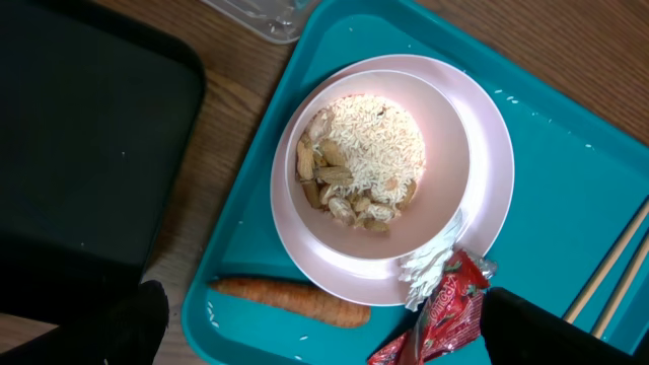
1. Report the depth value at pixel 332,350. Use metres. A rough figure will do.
0.28 metres from the camera.
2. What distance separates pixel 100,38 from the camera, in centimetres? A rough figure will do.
21 centimetres or so.
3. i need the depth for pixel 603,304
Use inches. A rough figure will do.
About 13 inches.
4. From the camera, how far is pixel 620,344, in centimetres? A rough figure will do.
That's 33 centimetres.
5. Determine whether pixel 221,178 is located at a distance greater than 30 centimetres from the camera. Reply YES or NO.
NO
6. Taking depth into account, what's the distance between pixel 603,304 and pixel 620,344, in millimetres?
Close to 48 millimetres.
